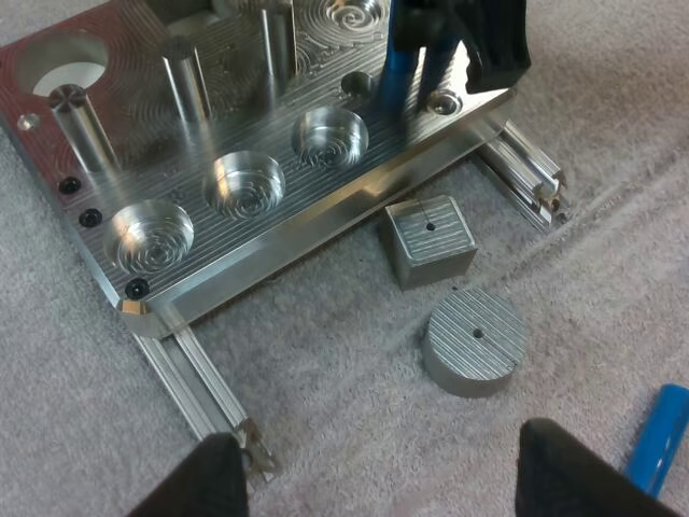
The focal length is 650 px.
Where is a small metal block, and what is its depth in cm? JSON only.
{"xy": [429, 242], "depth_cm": 34.7}
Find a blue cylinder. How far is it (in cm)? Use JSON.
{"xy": [654, 452], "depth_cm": 31.5}
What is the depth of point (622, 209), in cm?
39.6
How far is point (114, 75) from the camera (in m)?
0.35
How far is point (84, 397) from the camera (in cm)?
33.1
